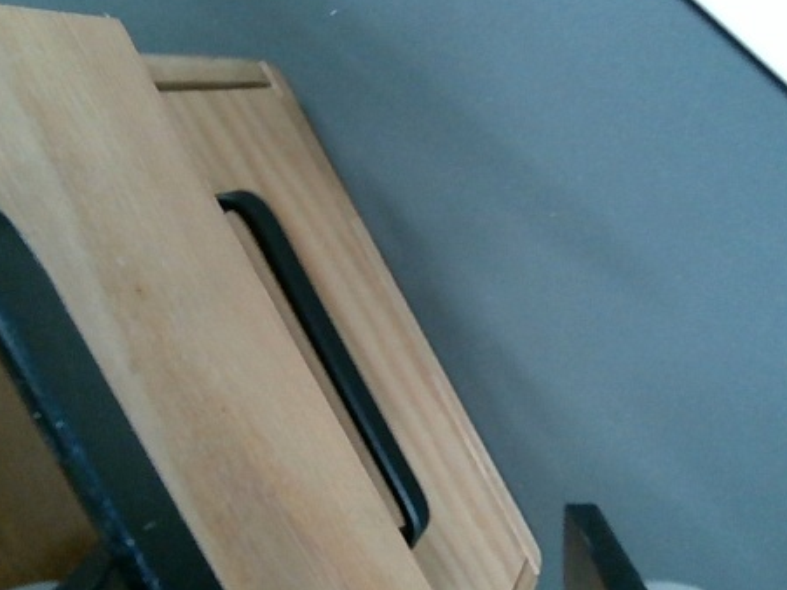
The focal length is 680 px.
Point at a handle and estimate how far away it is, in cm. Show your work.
Location: (266, 231)
Opposite edges: (237, 191), (425, 530)
Size in the image = sqrt((425 - 237)^2 + (530 - 191)^2) = 388 px
Physical size: about 15.5 cm
Depth = focal length * physical size / size in the image = 680 * 15.5 / 388 = 27.2 cm
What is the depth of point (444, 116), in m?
0.354
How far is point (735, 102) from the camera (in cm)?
29.9
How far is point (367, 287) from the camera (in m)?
0.363
